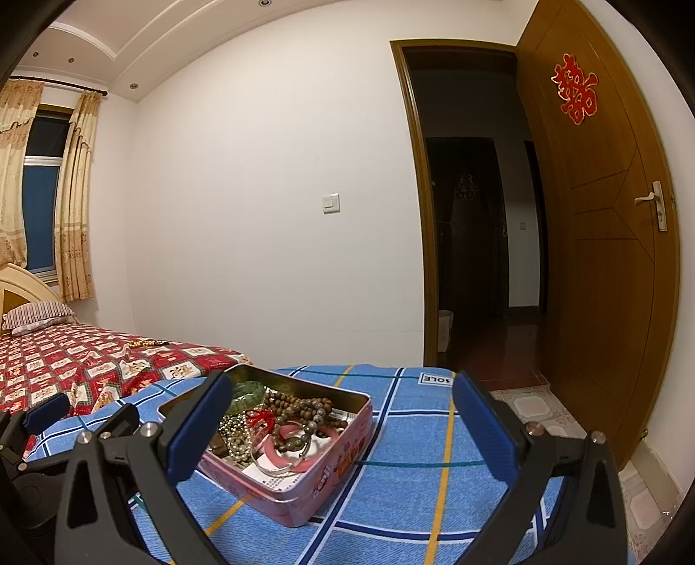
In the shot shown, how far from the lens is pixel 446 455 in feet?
0.647

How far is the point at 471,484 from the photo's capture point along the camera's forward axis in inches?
6.10

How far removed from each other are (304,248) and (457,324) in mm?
1908

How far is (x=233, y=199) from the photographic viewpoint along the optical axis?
140.5cm

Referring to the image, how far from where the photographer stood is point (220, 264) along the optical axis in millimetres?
1503

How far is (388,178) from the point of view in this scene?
1179mm

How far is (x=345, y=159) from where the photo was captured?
1210mm

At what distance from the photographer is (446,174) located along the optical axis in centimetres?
241.7

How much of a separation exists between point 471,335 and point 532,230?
1387 millimetres

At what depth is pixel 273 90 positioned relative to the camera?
4.002ft

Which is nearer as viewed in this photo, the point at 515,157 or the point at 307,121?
the point at 307,121

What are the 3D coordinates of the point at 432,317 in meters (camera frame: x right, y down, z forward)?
(0.458, 0.098, 1.255)

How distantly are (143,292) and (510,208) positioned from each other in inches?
141.83

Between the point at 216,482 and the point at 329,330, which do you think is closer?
the point at 216,482

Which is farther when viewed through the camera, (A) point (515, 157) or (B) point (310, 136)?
(A) point (515, 157)

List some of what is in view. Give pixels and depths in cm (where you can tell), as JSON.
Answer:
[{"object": "pink tin", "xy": [322, 470], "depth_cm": 16.8}, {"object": "silver bangle", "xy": [278, 465]}]

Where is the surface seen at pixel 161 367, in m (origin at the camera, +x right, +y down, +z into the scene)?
(-0.365, 0.145, 0.443)

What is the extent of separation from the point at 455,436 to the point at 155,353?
63.7 centimetres
